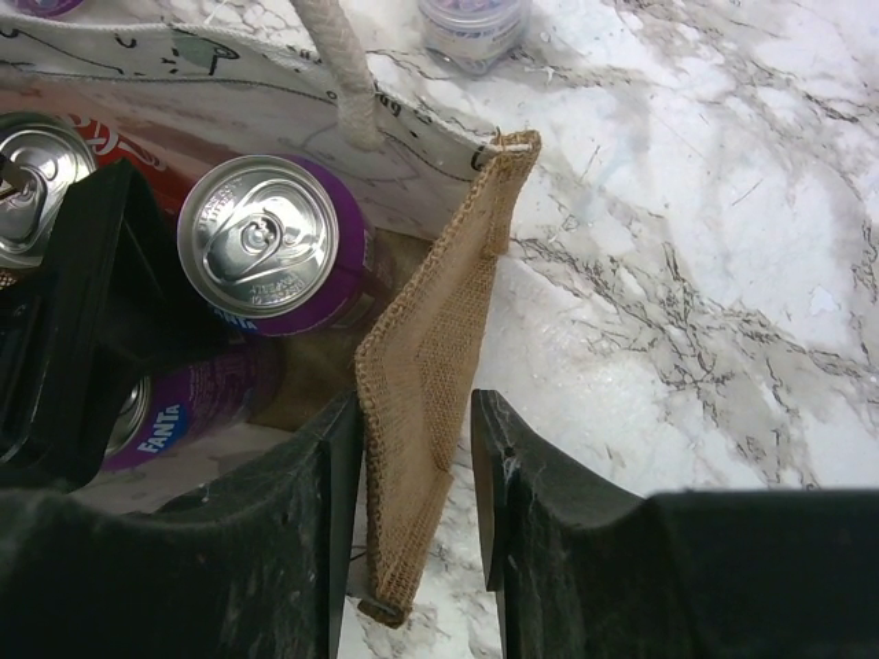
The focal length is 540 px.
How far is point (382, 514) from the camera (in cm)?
13.1
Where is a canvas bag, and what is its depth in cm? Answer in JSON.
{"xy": [202, 95], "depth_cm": 17.5}
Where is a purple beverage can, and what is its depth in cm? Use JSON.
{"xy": [279, 247], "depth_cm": 17.8}
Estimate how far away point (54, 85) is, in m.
0.171
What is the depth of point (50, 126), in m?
0.181
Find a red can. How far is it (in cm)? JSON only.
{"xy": [107, 144], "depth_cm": 18.8}
